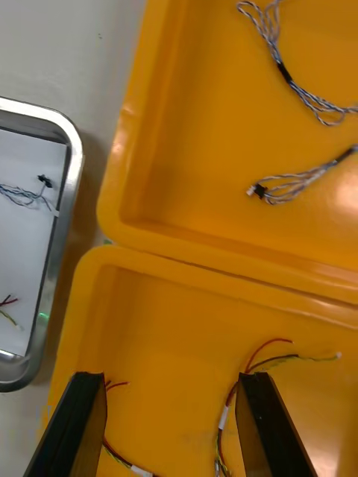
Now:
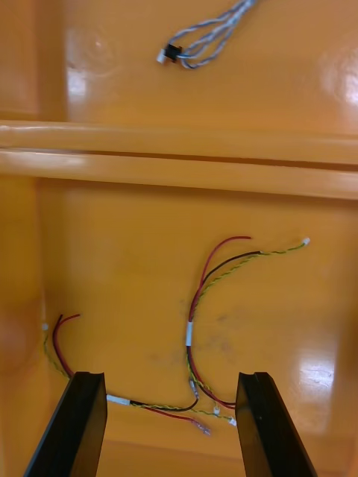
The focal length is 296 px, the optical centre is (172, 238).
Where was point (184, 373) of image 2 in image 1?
[211, 456]
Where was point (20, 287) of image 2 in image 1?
[88, 352]
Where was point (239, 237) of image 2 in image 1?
[283, 340]
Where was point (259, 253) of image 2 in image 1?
[297, 356]
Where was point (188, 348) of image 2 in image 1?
[219, 431]
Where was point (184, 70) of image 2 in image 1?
[265, 203]
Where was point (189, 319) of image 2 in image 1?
[226, 403]
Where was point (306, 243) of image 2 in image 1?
[338, 356]
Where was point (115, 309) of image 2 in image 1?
[161, 384]
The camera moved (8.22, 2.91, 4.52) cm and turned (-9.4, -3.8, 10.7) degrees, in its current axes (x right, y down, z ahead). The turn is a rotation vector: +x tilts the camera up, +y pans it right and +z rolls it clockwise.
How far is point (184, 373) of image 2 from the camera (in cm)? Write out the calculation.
Match in image 1: (211, 456)
Lens distortion: too large to triangulate
Depth ≈ 27.1 cm
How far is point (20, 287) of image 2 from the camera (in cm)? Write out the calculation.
Match in image 1: (88, 352)
Lens distortion: small
Corrected for the turn = (88, 352) rotated by (9.4, 3.8, -10.7) degrees = (129, 309)
Shift in x = 129 − 20 = 109 px
Pixels from centre = 129 − 172 = -43 px
Depth = (focal length × move right − pixels from centre × move ahead) / shift = (296 × 8.22 − (-43) × 4.52) / 109 = (2433.12 − (-194.36)) / 109 = 2627.48 / 109 = 24.1 cm
